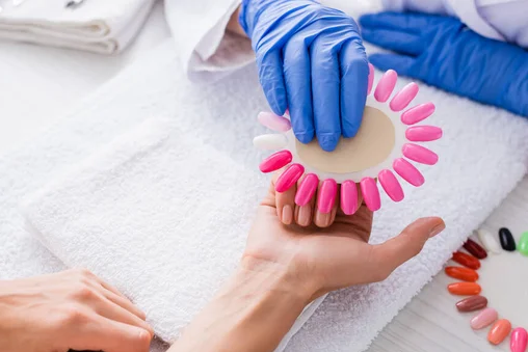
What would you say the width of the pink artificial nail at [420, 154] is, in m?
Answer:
0.013m
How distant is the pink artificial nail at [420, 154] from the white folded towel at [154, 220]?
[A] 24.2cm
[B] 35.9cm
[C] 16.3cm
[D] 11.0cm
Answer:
[A] 24.2cm
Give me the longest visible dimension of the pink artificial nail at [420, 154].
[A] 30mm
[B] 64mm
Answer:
[A] 30mm
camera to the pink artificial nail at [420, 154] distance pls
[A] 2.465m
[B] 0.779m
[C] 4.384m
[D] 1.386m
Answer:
[B] 0.779m
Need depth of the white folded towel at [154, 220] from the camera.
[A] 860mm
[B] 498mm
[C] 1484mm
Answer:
[A] 860mm
